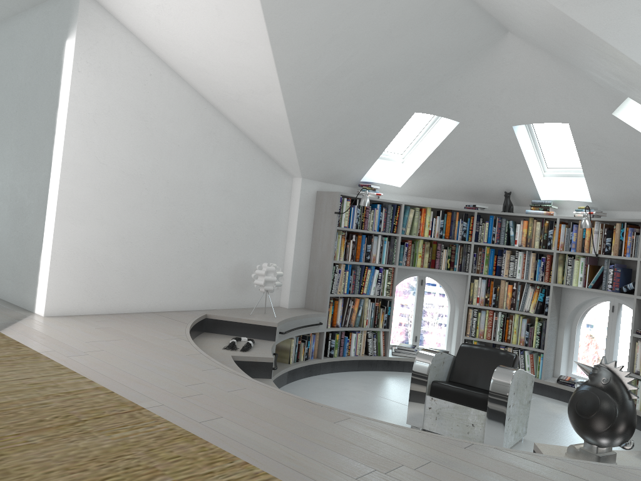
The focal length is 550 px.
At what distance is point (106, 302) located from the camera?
4.72 metres

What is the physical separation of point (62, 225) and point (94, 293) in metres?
0.63

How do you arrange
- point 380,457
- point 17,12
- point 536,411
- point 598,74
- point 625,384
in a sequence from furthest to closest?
point 536,411 → point 17,12 → point 598,74 → point 625,384 → point 380,457

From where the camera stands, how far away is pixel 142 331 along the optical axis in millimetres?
4169

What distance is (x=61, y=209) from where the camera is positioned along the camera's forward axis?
4.38 metres

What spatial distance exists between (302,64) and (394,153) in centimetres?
262

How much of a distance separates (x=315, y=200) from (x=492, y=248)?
7.73ft

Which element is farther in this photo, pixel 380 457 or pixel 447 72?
pixel 447 72

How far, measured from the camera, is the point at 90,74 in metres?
4.48

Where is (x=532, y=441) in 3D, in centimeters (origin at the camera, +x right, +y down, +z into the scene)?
(180, 185, 471)

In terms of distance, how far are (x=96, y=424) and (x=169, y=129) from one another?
512cm

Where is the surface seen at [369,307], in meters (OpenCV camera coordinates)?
(0.58, 1.01, 6.65)

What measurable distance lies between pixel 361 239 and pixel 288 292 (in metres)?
1.08

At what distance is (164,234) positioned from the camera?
5.10m

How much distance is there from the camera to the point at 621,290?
5762 millimetres

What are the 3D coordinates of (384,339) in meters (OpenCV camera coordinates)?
(0.77, 1.40, 6.70)

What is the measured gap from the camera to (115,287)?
4.77m

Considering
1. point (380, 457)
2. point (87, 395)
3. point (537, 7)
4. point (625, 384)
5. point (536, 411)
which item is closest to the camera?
point (87, 395)

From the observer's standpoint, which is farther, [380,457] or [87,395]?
[380,457]

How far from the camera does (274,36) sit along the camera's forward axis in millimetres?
4092

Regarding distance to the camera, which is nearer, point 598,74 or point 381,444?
point 381,444

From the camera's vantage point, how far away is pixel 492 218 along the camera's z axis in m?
6.75

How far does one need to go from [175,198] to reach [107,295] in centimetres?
106
